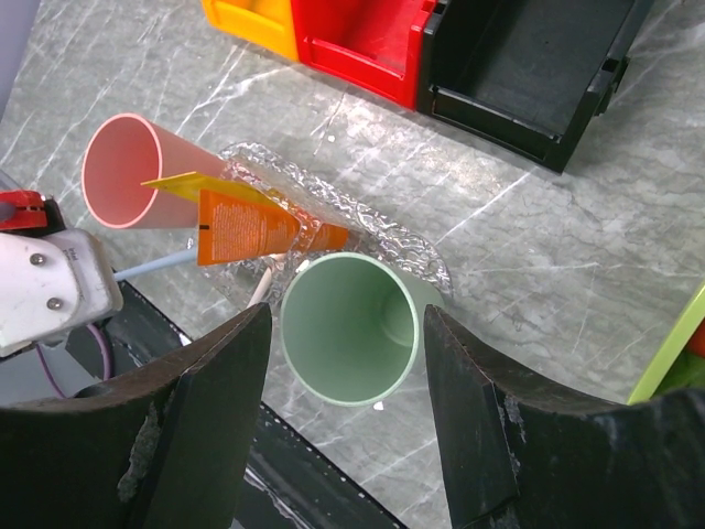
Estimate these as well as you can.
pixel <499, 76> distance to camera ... 0.340 m
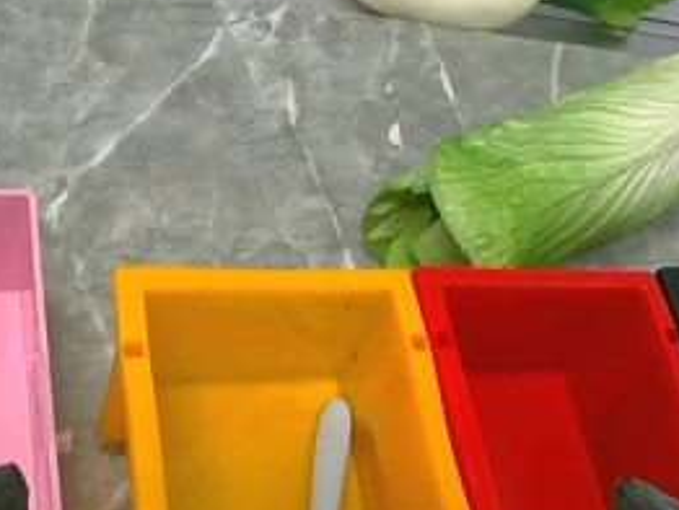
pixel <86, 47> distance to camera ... 0.537 m
